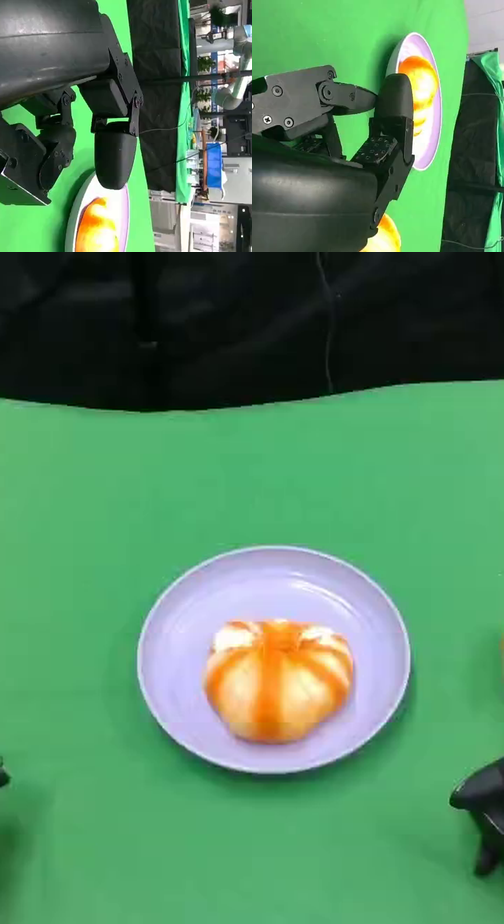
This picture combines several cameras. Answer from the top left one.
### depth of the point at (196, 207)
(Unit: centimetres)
624.4

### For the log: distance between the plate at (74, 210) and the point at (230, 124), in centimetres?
245.7

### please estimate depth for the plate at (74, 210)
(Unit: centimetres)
23.9

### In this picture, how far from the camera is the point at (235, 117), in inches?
92.9

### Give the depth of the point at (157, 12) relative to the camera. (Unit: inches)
33.9

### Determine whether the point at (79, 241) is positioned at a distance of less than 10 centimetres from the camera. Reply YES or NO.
NO.

